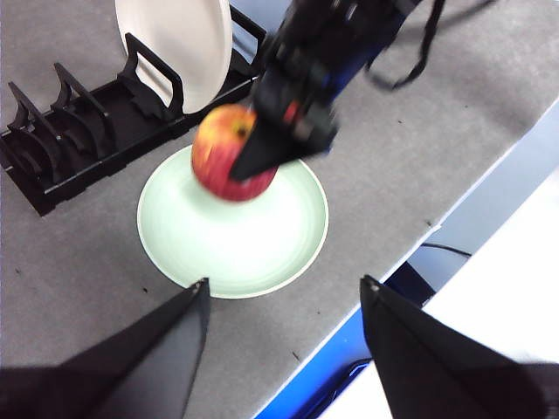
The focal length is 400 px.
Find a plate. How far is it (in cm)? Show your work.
Location: (231, 223)
Edge pixels: (137, 212), (325, 238)
Apparent size = √((325 − 137)² + (238 − 212)²) = 190 px
Actual size ≈ 19.6 cm
Distance = focal length × actual size ÷ apparent size = 400 × 19.6 ÷ 190 = 41.3 cm
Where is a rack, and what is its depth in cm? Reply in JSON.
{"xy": [88, 132], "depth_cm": 45.9}
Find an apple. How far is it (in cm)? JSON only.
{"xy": [229, 157], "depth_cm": 29.5}
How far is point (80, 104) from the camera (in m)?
0.493
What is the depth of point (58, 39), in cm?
57.9
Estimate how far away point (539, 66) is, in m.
0.653
